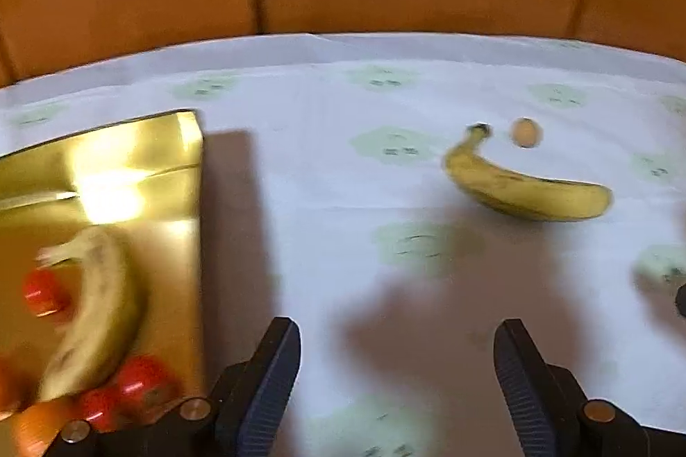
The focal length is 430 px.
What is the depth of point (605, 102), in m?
0.41
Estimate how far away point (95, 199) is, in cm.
26.1
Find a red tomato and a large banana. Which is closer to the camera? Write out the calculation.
Red tomato: at (146, 383), depth ≈ 16.6 cm
Large banana: at (509, 191), depth ≈ 27.3 cm
Depths: 16.6 < 27.3
Closer to the camera: red tomato
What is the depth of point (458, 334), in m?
0.23
